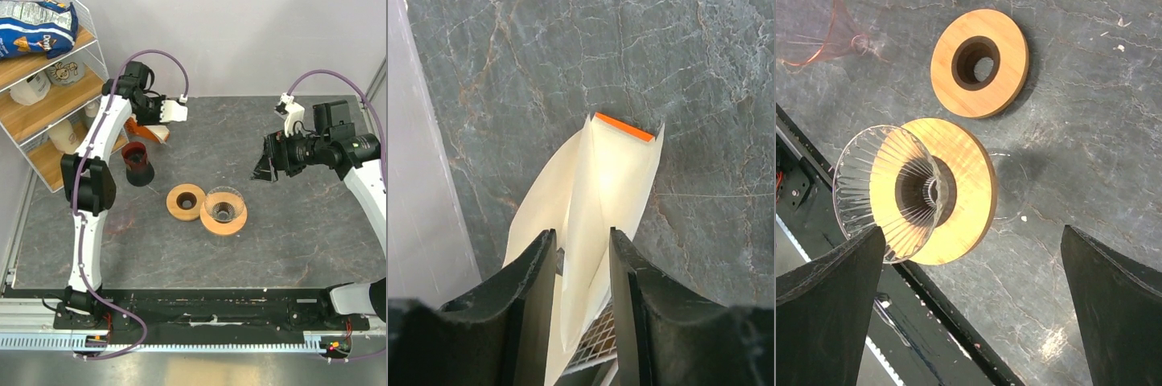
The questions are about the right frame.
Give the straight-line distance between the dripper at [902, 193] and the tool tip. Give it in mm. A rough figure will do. 158
